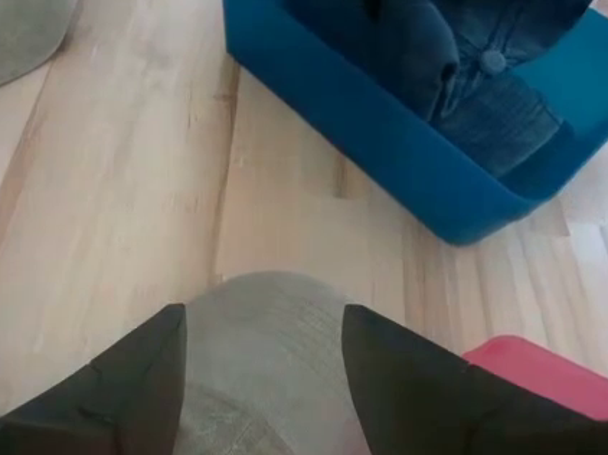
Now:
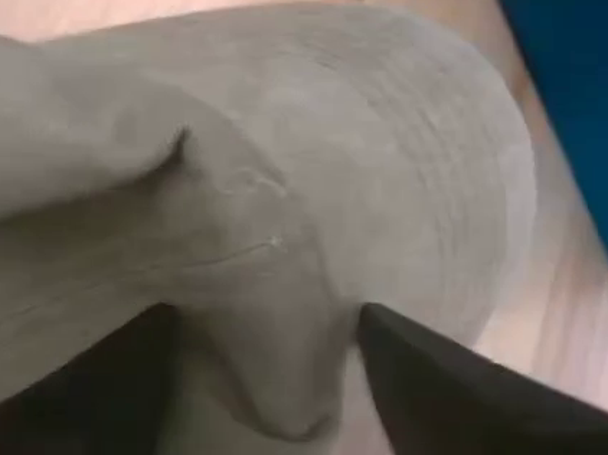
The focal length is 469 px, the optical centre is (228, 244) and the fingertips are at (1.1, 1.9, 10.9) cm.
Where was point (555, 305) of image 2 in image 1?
[409, 269]
